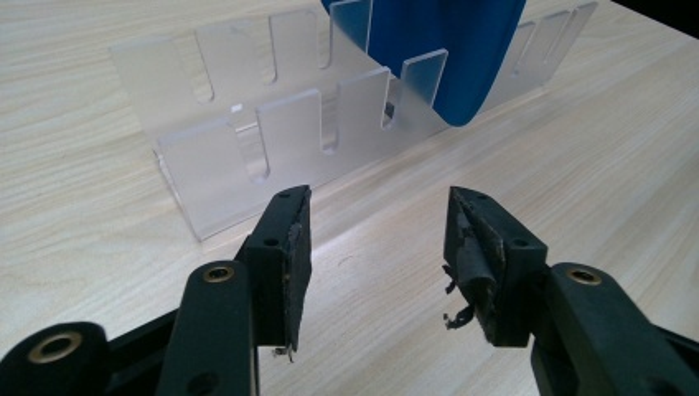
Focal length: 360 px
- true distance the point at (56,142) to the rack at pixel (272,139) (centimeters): 14.6
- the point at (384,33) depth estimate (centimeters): 22.9
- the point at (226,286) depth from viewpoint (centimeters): 6.8
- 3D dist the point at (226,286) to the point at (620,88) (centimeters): 38.1
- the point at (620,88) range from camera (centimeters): 31.5
